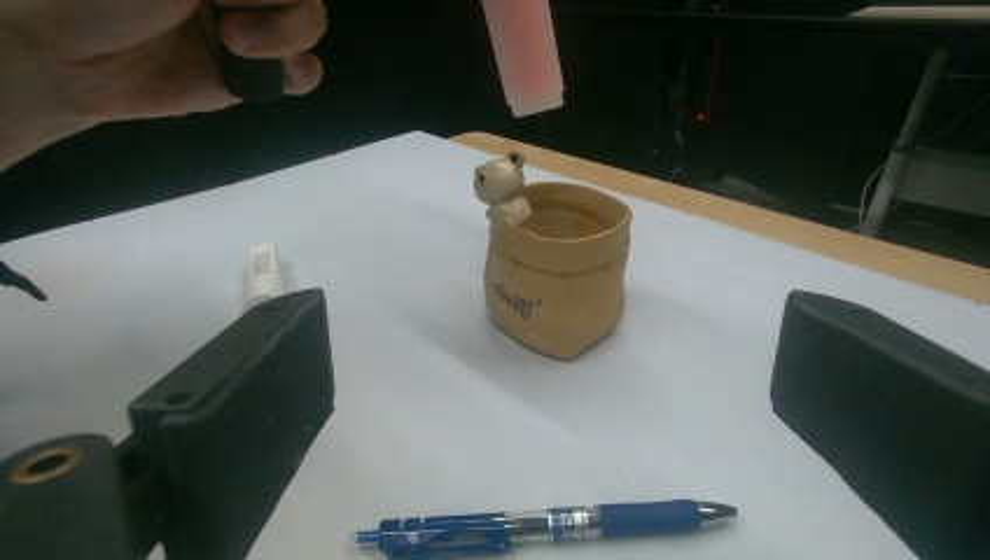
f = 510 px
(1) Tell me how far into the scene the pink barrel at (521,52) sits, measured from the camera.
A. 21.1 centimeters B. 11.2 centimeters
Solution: A
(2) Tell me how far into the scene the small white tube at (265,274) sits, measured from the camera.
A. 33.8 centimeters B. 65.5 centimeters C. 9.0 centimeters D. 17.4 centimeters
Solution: A
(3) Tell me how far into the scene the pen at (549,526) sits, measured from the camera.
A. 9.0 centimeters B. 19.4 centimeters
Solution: B
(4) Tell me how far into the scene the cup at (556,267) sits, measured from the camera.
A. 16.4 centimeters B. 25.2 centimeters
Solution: B
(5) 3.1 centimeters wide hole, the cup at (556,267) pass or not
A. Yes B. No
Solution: B
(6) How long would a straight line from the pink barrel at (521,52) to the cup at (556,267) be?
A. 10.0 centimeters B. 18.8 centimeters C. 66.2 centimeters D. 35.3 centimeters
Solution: A
